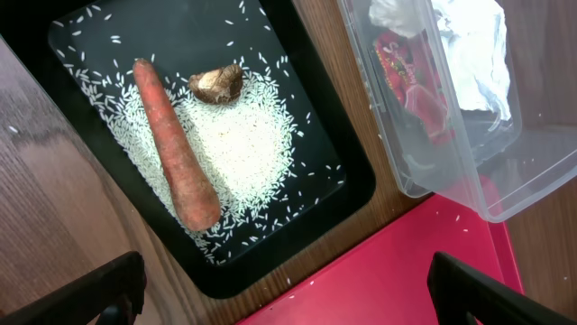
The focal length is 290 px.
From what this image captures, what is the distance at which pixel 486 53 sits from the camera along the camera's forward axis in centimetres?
31.7

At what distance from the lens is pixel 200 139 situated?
0.259 m

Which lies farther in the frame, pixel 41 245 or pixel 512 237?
pixel 512 237

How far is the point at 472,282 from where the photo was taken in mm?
73

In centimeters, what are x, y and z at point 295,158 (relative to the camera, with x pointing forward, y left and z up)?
(29.0, -0.6, 0.5)

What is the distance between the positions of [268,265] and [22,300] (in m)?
0.204

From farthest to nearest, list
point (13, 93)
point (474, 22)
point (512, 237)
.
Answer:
point (512, 237), point (474, 22), point (13, 93)

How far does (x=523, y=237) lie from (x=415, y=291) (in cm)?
19.2

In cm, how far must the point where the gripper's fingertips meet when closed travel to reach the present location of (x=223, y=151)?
18.6

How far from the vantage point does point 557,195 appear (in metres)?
0.423

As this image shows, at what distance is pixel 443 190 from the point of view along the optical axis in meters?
0.284

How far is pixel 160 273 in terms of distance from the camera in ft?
0.885

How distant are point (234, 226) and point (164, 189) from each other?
0.073 meters

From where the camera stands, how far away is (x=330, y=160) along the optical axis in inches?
11.90

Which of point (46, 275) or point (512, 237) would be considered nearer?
point (46, 275)

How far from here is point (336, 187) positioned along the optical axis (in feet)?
1.014

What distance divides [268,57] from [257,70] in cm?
1.6

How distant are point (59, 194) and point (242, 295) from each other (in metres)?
0.187

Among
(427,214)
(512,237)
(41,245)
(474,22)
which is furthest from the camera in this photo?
(512,237)

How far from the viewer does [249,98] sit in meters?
0.267

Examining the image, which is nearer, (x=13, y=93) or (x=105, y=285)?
(x=105, y=285)

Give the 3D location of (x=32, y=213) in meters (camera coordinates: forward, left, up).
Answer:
(0.232, 0.206, -0.040)

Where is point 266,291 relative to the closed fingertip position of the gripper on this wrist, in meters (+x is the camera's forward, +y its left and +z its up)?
(0.210, 0.023, -0.099)

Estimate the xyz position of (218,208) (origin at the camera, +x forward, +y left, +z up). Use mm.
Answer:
(241, 58, -37)

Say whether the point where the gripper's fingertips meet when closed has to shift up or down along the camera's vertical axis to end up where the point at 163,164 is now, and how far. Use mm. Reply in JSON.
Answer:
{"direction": "up", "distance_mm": 33}

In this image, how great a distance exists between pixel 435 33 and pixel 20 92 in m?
0.305

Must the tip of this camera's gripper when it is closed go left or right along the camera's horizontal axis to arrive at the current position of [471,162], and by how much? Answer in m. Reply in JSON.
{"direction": "right", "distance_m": 0.142}
